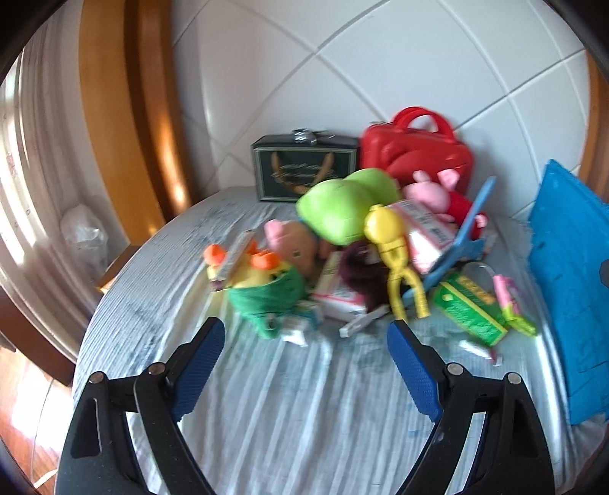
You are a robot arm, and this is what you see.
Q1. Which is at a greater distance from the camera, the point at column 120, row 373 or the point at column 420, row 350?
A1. the point at column 120, row 373

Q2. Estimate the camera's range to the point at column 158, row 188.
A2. 67.2 centimeters

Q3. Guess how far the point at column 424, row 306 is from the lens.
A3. 32.4 centimeters

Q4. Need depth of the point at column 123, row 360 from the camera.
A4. 30.8 centimeters

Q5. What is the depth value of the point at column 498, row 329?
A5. 26.4 centimeters

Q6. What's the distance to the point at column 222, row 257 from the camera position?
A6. 34.2 centimeters

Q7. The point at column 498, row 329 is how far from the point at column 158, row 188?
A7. 97.2 centimeters

